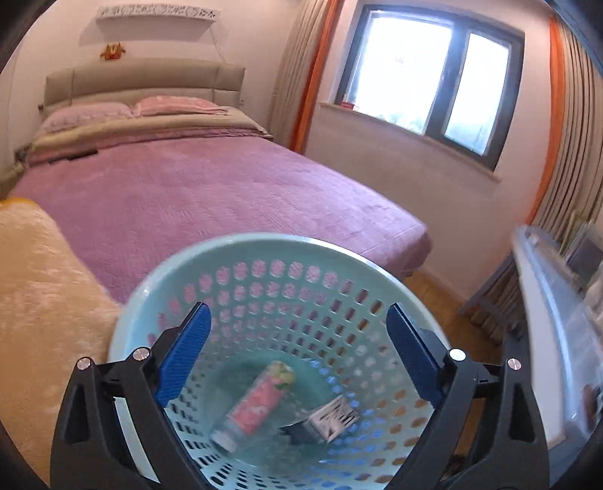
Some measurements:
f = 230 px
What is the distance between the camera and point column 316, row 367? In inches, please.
10.6 in.
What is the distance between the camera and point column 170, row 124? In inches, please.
44.0 in.
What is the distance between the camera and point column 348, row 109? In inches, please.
66.3 in.
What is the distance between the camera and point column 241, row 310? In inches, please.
9.1 in.
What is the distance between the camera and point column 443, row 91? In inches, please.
46.2 in.
